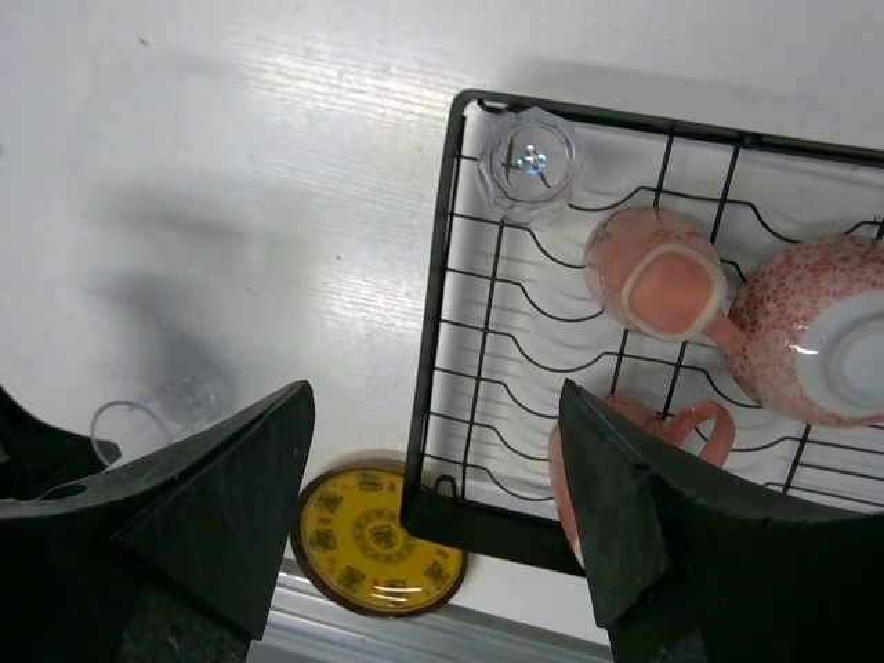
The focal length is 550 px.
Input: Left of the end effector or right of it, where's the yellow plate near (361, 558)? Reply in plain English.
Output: To bring the tool in line with the yellow plate near (361, 558), nudge it left.
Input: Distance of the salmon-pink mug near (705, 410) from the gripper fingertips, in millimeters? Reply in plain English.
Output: From the fingertips, the distance to the salmon-pink mug near (705, 410) comes to 239 mm.
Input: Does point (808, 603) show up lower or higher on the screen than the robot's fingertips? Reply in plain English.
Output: Point (808, 603) is lower in the picture.
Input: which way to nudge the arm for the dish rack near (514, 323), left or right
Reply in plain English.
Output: In the photo, the dish rack near (514, 323) is found to the right of the gripper.
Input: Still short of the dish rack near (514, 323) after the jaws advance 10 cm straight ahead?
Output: yes
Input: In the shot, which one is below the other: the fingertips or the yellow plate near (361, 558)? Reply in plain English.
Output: The yellow plate near (361, 558) appears below the fingertips in the shot.
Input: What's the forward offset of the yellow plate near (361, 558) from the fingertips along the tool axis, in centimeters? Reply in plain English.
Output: To be level with the yellow plate near (361, 558), the gripper must still advance 6.4 cm.
